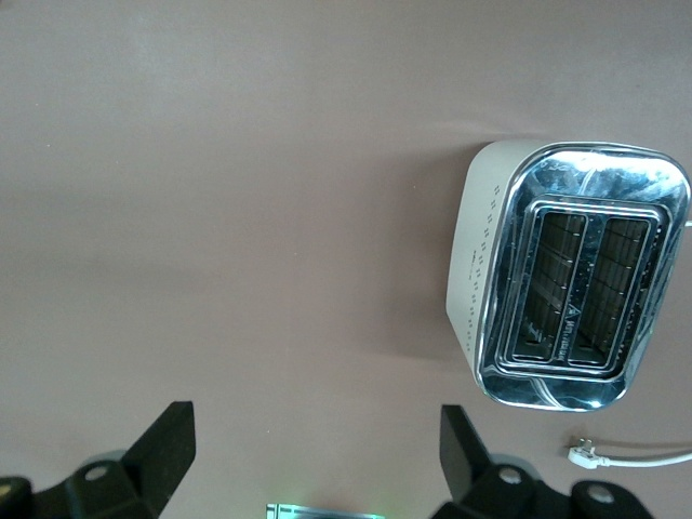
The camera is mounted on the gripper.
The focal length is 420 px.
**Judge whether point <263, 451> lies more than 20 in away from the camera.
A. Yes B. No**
A.

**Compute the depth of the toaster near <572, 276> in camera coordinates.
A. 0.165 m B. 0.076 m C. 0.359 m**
C.

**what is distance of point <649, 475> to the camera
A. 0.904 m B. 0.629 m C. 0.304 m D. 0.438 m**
B.

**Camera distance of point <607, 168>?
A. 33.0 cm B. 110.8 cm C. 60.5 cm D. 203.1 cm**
A.

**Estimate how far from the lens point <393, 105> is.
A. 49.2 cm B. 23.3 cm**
A.

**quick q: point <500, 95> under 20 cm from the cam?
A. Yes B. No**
B.

